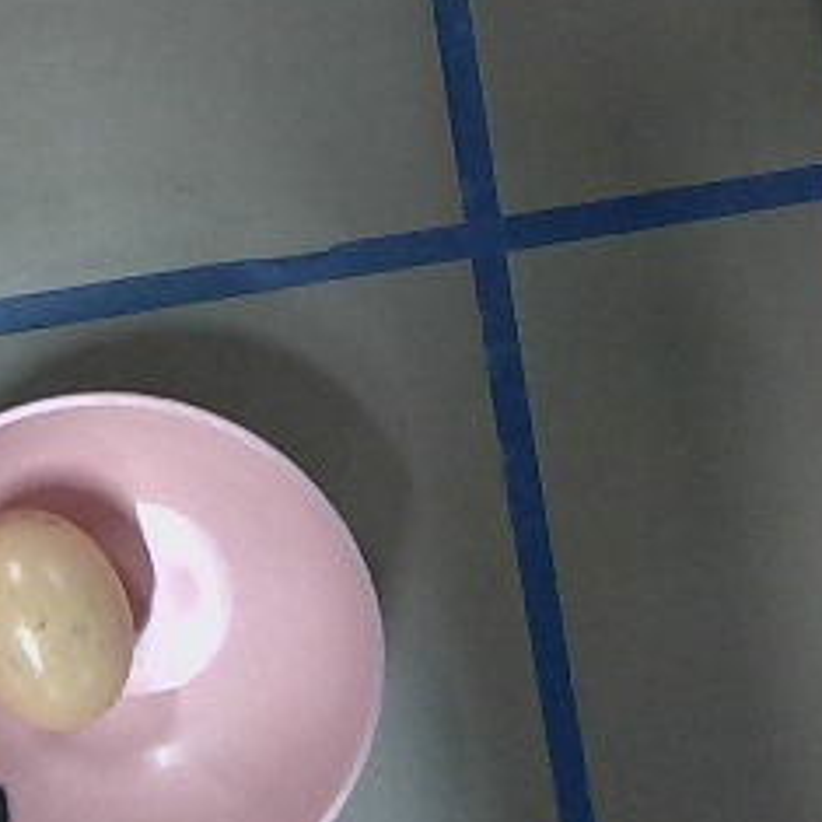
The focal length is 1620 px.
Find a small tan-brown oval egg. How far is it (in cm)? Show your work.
Position in the image: (43, 596)
Opposite edges: (47, 512), (47, 729)
Span in the image = 729 - 512 = 217 px
Real span: about 5.5 cm
Depth = focal length * real span / span in the image = 1620 * 5.5 / 217 = 41.1 cm
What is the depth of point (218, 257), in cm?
44.2
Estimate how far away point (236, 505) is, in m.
0.431
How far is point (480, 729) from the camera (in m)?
0.456
